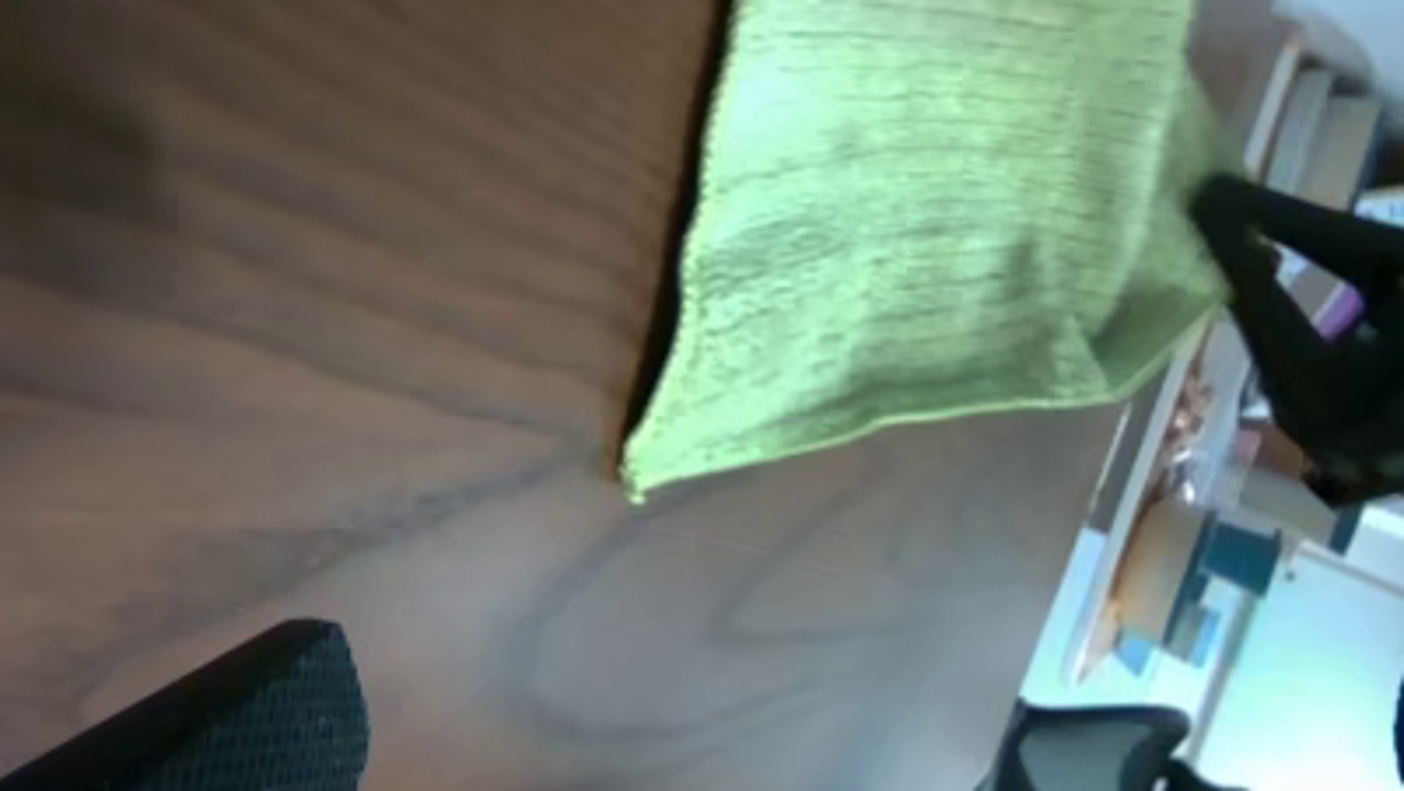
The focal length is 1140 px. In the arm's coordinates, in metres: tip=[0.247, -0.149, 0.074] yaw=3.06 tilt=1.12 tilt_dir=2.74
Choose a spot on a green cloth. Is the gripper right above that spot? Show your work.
Green cloth: pixel (940, 257)
Spot straight below the gripper: (145, 316)
Offset right in the image: about 0.180 m
Offset up in the image: about -0.124 m (as if seen from straight overhead; perspective puts the point's pixel above the landing spot)
Image right, in the arm's axes = (cos(yaw), sin(yaw)) = (cos(3.06), sin(3.06)) = (-0.997, 0.082)
Image up, in the arm's axes = (-sin(yaw), cos(yaw)) = (-0.082, -0.997)
Move = offset right * image right + offset up * image up = 0.180 * (-0.997, 0.082) + (-0.124) * (-0.082, -0.997) = (-0.169, 0.138) m
New position = tip + move = (0.247, -0.149) + (-0.169, 0.138) = (0.078, -0.011) m
Distance to move = sqrt((-0.169)^2 + 0.138^2) = 0.218 m
Lined up (within 0.02 m)? 0.218 >= 0.02, so no
